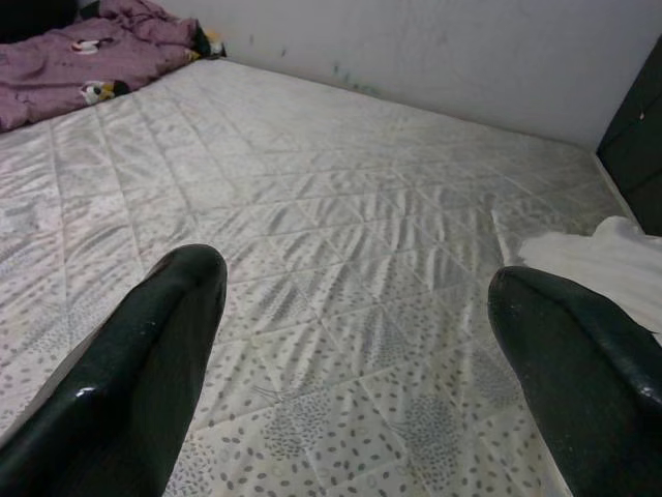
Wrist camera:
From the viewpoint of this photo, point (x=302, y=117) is 112 centimetres away.
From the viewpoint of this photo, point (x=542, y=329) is 8 centimetres away.
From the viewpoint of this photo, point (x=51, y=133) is 86 centimetres away.
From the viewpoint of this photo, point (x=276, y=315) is 55 centimetres away.
